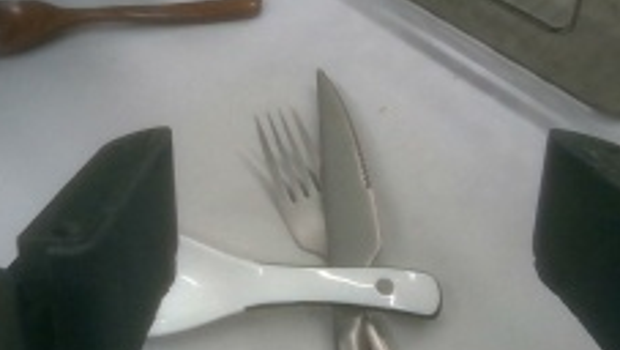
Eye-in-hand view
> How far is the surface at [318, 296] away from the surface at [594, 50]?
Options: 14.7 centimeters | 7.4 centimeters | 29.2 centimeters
14.7 centimeters
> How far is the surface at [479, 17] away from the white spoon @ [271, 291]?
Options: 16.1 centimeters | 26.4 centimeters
16.1 centimeters
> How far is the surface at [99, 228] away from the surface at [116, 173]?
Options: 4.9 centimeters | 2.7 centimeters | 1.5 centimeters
1.5 centimeters
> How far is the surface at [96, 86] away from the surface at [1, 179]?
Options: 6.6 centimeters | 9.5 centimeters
6.6 centimeters
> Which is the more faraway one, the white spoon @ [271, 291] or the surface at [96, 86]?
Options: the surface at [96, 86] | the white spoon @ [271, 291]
the surface at [96, 86]
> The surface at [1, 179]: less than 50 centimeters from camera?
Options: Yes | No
Yes
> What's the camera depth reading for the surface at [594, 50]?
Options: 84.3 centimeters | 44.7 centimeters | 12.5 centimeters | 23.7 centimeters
23.7 centimeters
